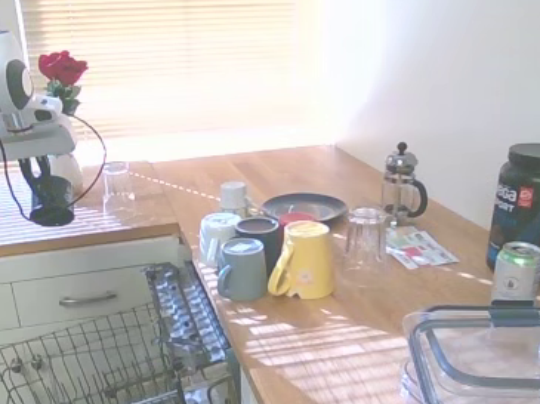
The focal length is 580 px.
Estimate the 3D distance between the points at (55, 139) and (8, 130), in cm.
9.4
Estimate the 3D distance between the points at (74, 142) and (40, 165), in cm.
9.5
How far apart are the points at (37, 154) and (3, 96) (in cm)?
20.6
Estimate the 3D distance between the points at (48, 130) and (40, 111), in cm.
5.2
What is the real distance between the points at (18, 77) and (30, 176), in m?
0.271
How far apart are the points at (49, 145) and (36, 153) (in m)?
0.034
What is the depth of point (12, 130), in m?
1.159
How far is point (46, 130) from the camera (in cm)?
117.5
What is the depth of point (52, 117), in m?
1.141
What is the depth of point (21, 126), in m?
1.142
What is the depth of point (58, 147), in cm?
119.3
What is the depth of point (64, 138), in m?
1.182
